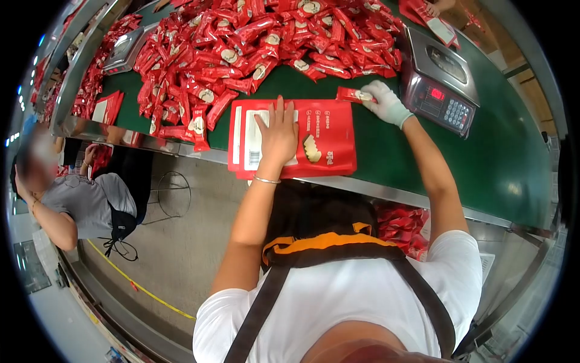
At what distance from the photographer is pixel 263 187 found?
0.40 meters

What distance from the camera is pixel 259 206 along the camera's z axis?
0.39m

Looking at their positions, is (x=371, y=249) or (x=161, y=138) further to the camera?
(x=161, y=138)

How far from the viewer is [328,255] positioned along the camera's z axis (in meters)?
0.26

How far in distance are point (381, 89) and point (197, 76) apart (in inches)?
20.48

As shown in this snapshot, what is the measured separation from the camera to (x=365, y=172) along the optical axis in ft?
1.61

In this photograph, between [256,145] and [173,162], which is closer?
[256,145]

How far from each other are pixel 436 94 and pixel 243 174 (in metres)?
0.64

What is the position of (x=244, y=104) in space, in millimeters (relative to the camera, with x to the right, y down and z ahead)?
(-122, -210, 468)

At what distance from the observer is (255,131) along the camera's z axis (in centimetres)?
47.2

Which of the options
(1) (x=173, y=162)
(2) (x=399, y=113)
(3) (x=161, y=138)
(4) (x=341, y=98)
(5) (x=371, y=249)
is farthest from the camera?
(1) (x=173, y=162)

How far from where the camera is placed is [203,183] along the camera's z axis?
1.20 metres

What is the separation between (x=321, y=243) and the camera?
0.29m

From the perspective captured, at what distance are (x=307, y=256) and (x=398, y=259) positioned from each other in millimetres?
140

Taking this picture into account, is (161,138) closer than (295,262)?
No

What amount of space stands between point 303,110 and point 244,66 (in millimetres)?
221

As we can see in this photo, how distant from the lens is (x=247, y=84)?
1.610 ft

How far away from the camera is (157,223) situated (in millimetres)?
1160

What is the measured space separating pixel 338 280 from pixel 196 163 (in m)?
1.24

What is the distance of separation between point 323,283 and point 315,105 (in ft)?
1.35

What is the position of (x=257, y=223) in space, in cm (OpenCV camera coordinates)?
(-6.7, 8.8, 38.3)

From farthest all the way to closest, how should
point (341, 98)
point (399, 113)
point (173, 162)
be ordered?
point (173, 162)
point (341, 98)
point (399, 113)

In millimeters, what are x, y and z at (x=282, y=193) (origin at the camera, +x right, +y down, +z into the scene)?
(-22, 39, 591)
